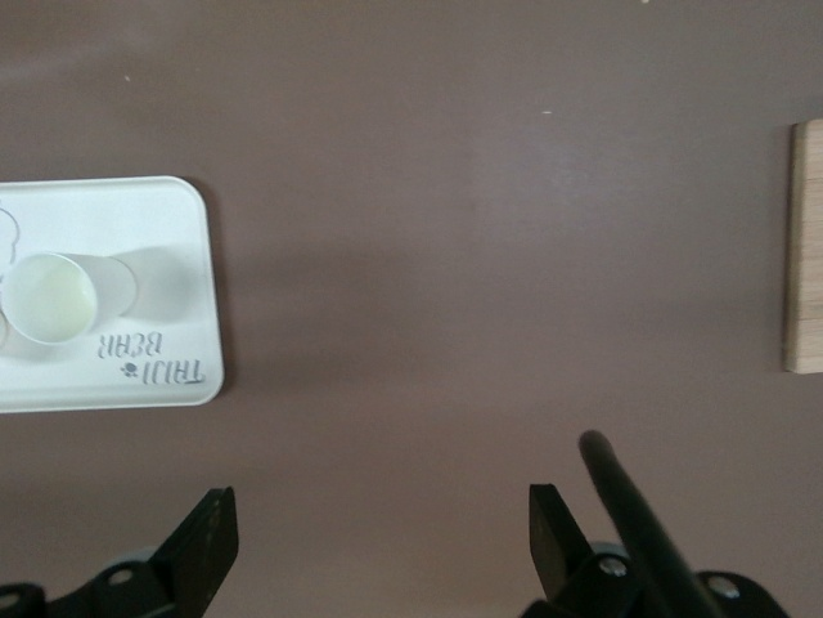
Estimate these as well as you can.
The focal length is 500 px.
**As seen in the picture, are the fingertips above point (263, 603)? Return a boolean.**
True

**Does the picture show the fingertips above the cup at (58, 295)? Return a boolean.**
False

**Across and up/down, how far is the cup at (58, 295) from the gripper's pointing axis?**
Left by 30.9 cm, then up by 4.1 cm

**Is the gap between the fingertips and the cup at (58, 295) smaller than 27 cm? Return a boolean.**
False

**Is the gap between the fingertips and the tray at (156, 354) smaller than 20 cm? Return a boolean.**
False

